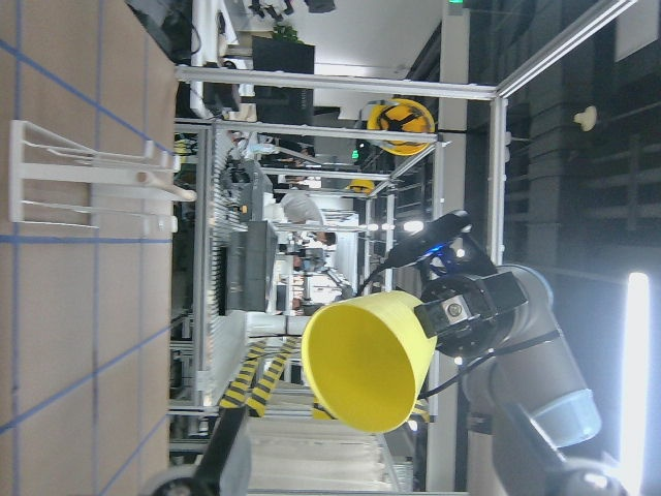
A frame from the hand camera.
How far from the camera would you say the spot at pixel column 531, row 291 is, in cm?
Its depth is about 48.0 centimetres.
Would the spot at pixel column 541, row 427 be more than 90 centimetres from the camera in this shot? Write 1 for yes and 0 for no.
0
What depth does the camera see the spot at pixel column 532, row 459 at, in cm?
It's roughly 11.9 centimetres from the lens.
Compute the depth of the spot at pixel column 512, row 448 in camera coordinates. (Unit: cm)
About 13.3 centimetres.
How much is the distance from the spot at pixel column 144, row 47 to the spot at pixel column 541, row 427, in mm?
Just about 786 millimetres.
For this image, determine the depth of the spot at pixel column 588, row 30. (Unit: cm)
Its depth is about 90.0 centimetres.
